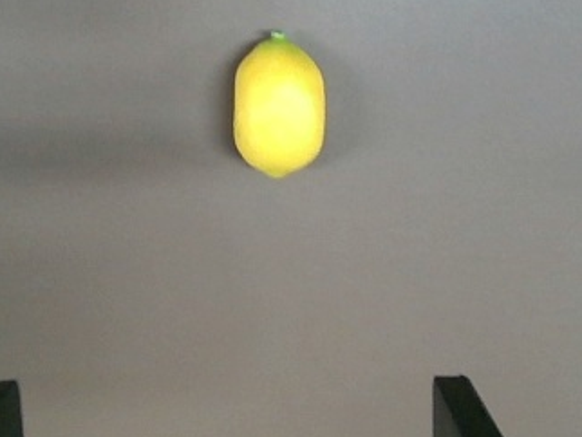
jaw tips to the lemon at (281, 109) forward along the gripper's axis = 10 in
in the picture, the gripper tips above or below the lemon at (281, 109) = below
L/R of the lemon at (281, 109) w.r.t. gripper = right
